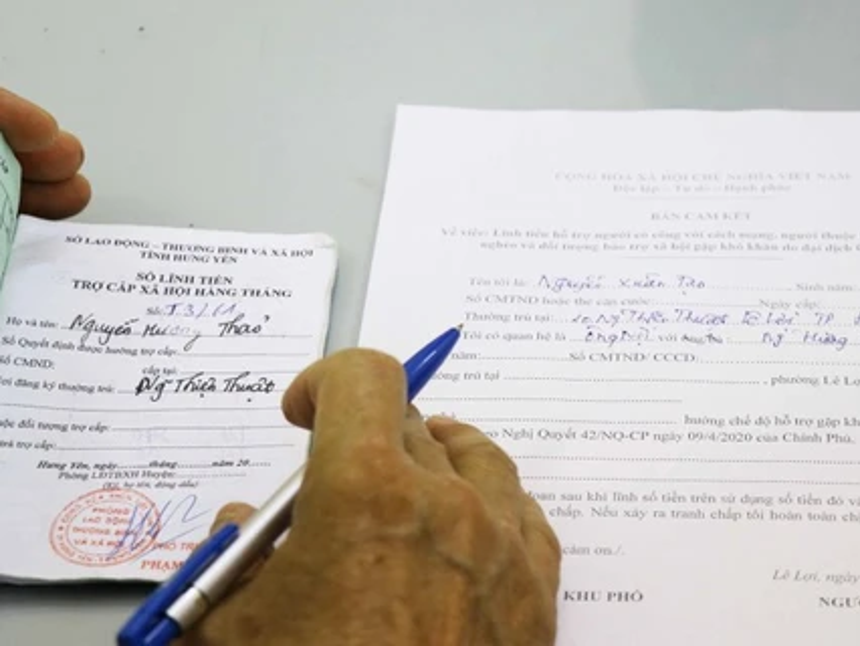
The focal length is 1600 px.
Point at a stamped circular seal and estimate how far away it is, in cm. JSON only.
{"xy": [105, 527], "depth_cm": 48.1}
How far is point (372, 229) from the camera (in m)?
0.574
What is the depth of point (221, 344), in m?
0.532
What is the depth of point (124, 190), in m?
0.592
